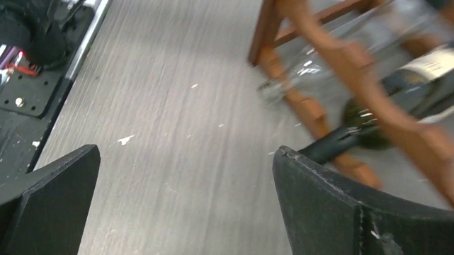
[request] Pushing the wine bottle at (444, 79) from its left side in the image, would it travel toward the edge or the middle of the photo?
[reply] the edge
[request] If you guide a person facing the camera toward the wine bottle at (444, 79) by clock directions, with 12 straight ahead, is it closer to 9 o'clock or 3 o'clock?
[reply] 9 o'clock
